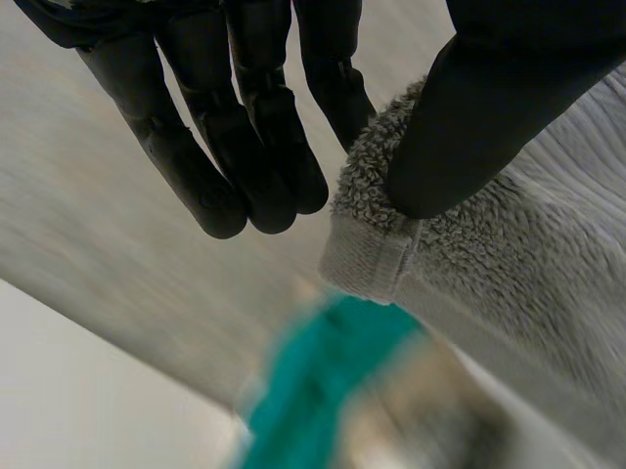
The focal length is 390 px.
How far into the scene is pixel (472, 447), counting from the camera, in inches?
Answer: 11.9in.
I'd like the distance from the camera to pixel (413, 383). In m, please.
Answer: 0.334m.
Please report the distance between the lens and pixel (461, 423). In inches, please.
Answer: 12.5in.
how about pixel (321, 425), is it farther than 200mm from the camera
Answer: Yes.
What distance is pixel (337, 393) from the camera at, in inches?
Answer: 14.2in.
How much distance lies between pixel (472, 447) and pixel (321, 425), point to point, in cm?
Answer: 13.3cm.
